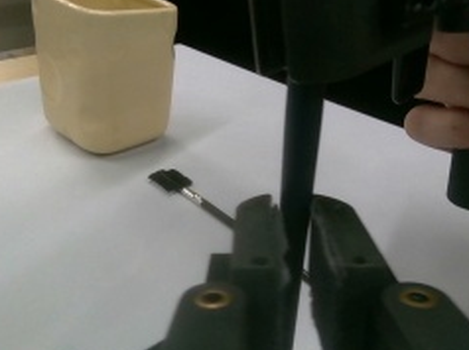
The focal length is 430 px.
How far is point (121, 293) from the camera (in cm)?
23.2
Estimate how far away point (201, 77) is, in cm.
52.1
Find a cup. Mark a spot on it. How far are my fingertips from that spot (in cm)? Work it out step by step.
Where the fingertips would meet: pixel (287, 233), depth ≈ 11.4 cm
Cup: pixel (107, 26), depth ≈ 27.6 cm
Forward = object depth − fingertip depth = 27.6 − 11.4 = 16.2 cm
Right of the fingertips ≈ -10.3 cm
Down from the fingertips ≈ -12.4 cm
Straight-line distance = √(forward² + right² + down²) = √(16.2² + (-10.3)² + (-12.4)²) = 22.9 cm
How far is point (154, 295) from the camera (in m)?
0.235
